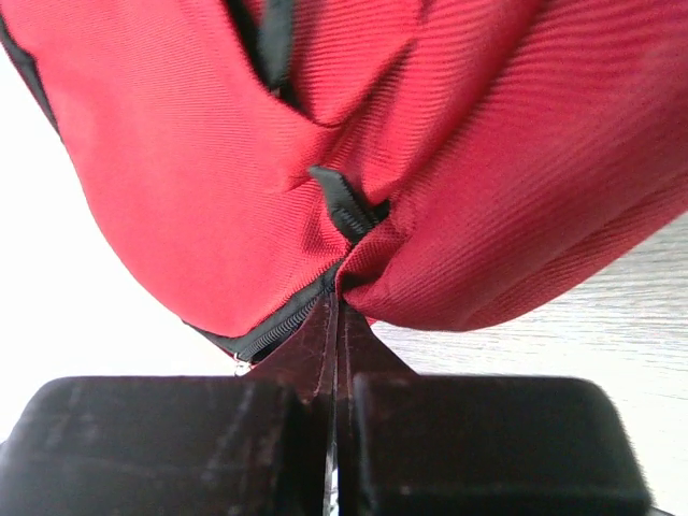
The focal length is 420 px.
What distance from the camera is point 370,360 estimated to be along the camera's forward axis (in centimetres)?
8.9

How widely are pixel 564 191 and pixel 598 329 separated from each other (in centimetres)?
9.3

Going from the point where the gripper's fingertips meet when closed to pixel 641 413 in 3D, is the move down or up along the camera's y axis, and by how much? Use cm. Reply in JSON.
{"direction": "down", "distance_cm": 4.1}

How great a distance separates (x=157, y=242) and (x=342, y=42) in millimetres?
158

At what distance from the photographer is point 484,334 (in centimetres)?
20.5

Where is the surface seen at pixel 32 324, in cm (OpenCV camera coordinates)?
(-46.2, 9.8, 61.5)

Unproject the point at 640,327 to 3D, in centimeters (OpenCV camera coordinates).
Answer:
(9.7, 2.3, 13.7)

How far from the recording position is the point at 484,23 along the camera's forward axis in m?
0.081

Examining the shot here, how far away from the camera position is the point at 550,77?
0.079 m

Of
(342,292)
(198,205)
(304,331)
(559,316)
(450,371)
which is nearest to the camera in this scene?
(304,331)

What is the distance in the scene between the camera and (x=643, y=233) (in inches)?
3.65

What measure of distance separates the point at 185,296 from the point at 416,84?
165 mm

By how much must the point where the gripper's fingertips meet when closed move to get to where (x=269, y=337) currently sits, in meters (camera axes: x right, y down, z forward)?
(-0.028, 0.014, 0.023)

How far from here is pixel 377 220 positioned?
0.129 metres

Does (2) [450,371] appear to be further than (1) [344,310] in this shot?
Yes

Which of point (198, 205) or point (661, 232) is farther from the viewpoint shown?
point (198, 205)

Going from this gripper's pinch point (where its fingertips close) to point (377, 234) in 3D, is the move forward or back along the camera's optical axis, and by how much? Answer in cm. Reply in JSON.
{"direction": "back", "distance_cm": 2.4}

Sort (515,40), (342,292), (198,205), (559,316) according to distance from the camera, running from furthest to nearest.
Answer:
(198,205), (559,316), (342,292), (515,40)

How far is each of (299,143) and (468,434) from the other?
10.7 centimetres

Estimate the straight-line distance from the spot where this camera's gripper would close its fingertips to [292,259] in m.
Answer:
0.024

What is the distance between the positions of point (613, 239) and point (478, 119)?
0.041 metres

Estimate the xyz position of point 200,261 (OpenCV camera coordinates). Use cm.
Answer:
(-7.0, 0.2, 20.3)

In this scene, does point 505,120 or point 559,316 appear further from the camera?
point 559,316

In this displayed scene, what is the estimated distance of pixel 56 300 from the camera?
0.630m

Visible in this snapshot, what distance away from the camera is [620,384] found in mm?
156

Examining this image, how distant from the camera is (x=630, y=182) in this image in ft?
0.254

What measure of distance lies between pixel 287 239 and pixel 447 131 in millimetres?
75
